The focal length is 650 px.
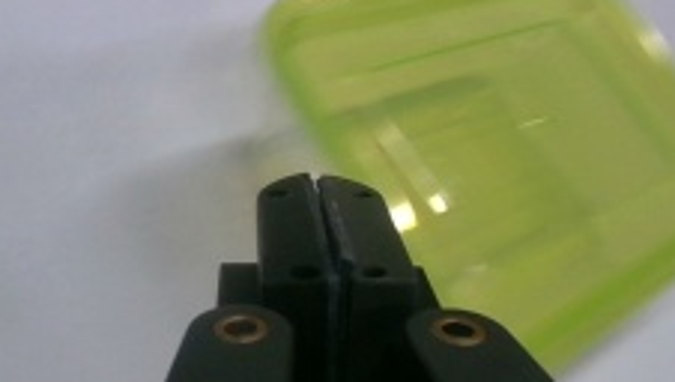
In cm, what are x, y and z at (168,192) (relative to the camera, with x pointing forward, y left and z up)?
(17.9, 4.8, -0.1)

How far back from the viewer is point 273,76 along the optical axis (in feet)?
0.719

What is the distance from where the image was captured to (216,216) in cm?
18.3

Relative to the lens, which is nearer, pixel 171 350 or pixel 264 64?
pixel 171 350

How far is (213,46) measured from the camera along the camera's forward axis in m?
0.214

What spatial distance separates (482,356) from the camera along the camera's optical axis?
73 mm

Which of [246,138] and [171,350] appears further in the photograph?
[246,138]

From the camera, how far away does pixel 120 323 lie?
0.154 m

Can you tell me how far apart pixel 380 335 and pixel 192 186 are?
0.113 meters

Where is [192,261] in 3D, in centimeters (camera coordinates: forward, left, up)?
(17.2, 4.0, -1.9)

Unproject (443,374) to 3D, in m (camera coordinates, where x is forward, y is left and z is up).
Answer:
(0.070, -0.011, -0.020)

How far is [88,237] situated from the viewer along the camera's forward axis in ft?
0.530

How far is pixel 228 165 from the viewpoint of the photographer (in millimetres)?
194

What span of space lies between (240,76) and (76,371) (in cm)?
10.9

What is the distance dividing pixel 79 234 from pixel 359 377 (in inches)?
4.12

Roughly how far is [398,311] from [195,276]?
3.88 inches

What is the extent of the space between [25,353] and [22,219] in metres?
0.035

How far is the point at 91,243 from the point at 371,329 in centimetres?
10.3

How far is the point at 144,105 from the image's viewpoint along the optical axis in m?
0.190

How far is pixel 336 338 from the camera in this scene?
0.279ft
